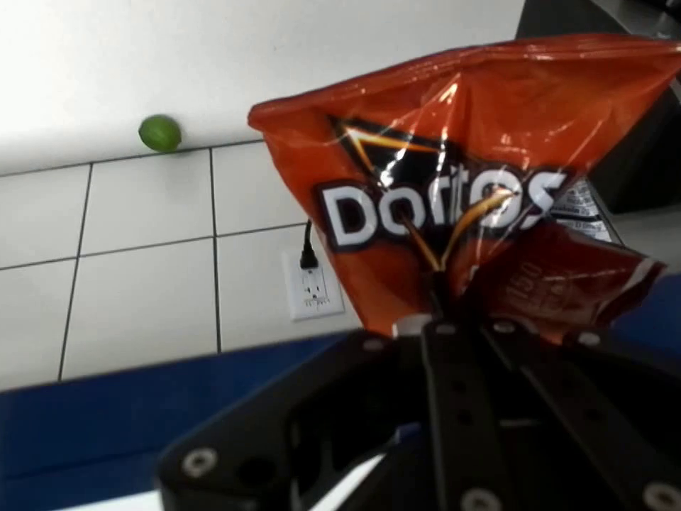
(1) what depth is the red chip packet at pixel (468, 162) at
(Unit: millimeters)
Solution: 139
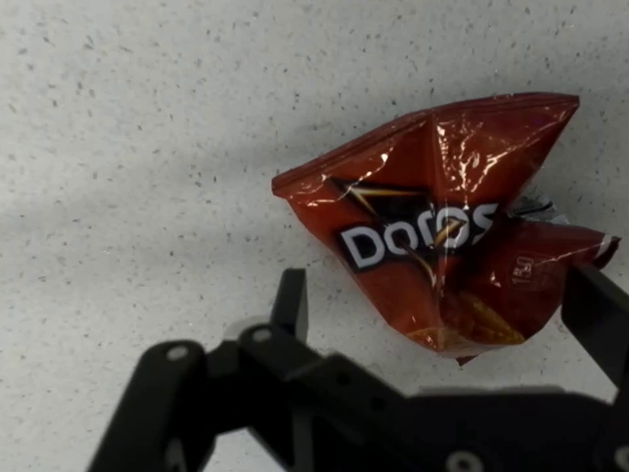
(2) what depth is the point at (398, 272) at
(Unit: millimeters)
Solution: 192
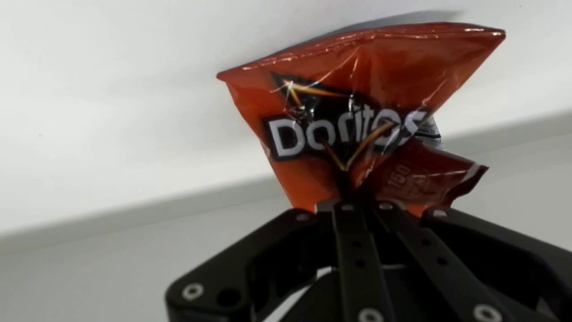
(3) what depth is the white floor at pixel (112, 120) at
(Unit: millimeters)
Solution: 219
